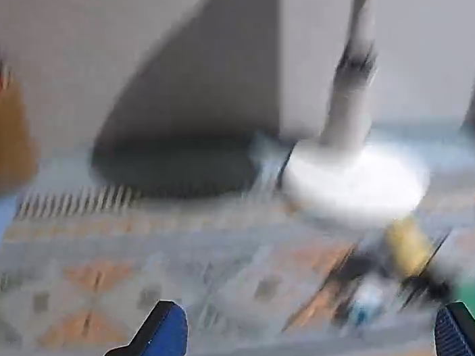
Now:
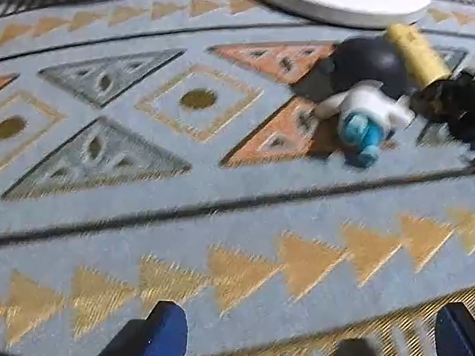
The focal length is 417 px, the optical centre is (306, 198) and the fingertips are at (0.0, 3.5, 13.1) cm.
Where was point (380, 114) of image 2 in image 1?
[380, 290]
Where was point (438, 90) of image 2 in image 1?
[421, 268]
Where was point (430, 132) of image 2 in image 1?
[412, 301]
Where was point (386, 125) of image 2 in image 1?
[383, 297]
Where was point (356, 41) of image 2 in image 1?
[366, 243]
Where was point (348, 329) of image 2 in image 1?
out of view
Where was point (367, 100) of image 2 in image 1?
[373, 281]
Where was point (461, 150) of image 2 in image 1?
[432, 311]
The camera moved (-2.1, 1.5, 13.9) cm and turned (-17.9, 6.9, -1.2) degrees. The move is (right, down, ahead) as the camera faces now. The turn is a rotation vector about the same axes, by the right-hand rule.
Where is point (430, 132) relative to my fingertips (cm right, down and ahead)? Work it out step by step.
Same point in image 1: (412, 301)
Lens distortion: small
With the camera's turn undone = (412, 301) rotated by (17.9, -6.9, 1.2) degrees = (357, 169)
Disparity in x = 357 − 430 = -73 px
Pixels from centre = 357 − 306 = 51 px
Depth = (focal length × move right − pixels from centre × move ahead) / disparity = (417 × (-2.1) − 51 × 13.9) / (-73) = (-875.7 − 708.9) / (-73) = -1584.6 / (-73) = 21.7 cm
Right of the camera ≈ 6.7 cm
Down from the camera ≈ -3.6 cm
From the fingertips = (right, down, depth) − fingertips = (6.7, -3.6, 21.7) − (0.0, 3.5, 13.1) = (6.7, -7.1, 8.6) cm
Between the fingers? no
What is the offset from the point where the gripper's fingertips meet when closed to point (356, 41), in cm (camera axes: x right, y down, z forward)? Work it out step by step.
Same point in image 1: (366, 243)
Lens distortion: too large to triangulate
Depth by eye ≈ 19.3 cm
Right of the camera ≈ 2.4 cm
Down from the camera ≈ -7.7 cm
From the fingertips = (right, down, depth) − fingertips = (2.4, -7.7, 19.3) − (0.0, 3.5, 13.1) = (2.4, -11.2, 6.2) cm
Between the fingers? no
